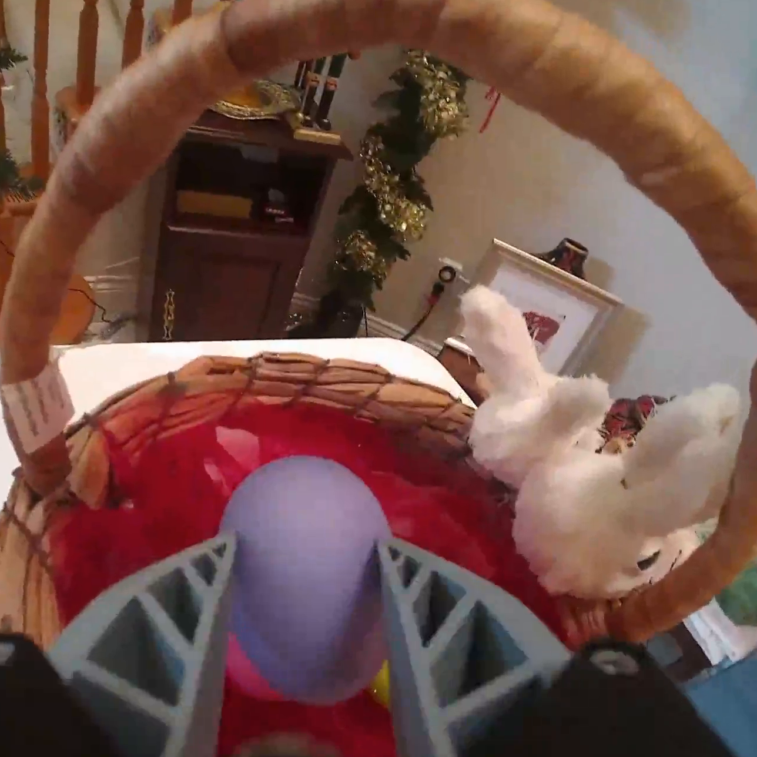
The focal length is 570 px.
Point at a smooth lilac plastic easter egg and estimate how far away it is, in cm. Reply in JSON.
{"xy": [302, 580], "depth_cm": 11.5}
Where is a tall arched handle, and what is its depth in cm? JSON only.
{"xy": [499, 26], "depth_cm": 7.4}
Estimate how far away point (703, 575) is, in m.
0.159
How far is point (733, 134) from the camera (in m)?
0.995
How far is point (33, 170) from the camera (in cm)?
122.9
